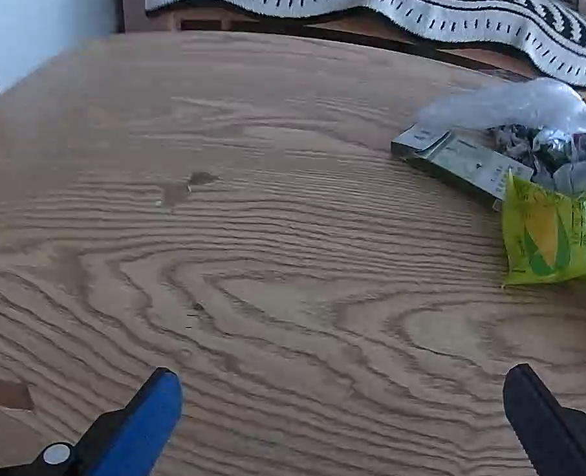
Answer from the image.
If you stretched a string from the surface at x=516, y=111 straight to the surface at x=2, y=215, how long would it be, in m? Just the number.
0.369
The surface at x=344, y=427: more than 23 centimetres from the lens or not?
No.
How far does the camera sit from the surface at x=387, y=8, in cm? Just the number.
87.3
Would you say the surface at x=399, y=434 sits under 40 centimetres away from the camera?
Yes.
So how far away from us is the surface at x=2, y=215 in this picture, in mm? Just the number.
227
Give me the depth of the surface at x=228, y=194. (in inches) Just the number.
9.7
